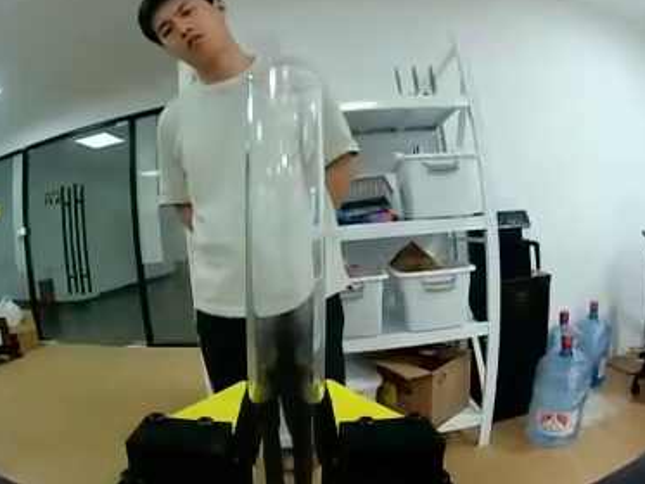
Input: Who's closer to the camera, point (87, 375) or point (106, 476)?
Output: point (106, 476)
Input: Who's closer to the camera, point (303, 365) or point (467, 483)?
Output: point (303, 365)
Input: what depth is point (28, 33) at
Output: 1.94 metres
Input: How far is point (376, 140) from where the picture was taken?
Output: 1.77 metres
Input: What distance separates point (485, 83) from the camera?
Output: 1.73 metres
